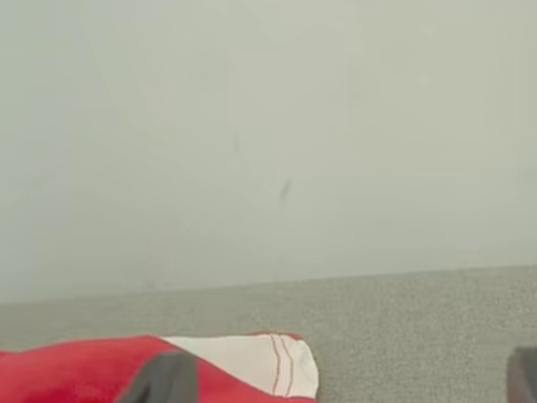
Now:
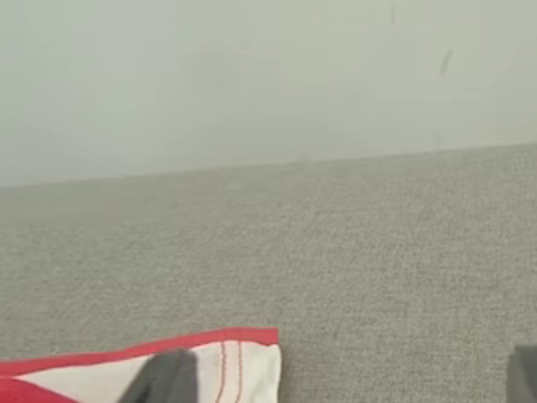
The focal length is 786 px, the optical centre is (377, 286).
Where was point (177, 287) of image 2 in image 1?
out of view
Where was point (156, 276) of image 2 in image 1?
out of view
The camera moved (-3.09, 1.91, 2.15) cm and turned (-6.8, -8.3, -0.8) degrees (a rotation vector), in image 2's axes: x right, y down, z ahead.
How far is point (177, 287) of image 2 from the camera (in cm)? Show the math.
Match in image 1: out of view, so can't triangulate
Estimated depth ~ 30.3 cm
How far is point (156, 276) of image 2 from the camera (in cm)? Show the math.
Match in image 1: out of view, so can't triangulate
Estimated depth ~ 31.4 cm
